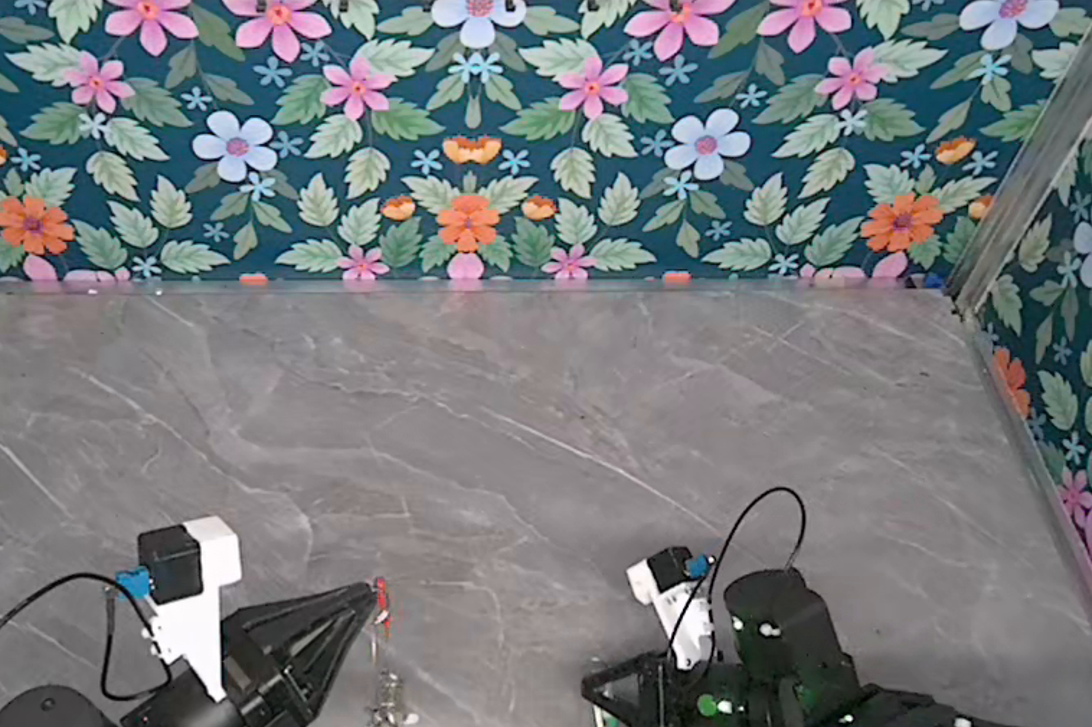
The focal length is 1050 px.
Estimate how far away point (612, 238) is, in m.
1.226
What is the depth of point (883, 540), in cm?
102.5
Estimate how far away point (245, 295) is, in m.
1.235
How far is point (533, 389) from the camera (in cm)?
114.7
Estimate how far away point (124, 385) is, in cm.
114.9
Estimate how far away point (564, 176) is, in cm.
115.1
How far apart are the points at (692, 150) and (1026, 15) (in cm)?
32.7
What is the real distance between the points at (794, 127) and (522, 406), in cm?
40.9
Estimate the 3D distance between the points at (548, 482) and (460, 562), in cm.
13.4
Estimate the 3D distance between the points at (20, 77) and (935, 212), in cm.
99.5
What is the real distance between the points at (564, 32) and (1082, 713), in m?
0.769
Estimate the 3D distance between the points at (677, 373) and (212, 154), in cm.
55.5
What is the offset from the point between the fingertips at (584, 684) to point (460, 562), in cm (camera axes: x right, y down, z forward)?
-9.8, -8.1, 12.6
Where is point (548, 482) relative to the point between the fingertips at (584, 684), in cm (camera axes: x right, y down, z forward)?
-0.5, -15.0, 19.5
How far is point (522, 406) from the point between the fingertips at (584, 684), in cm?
33.6
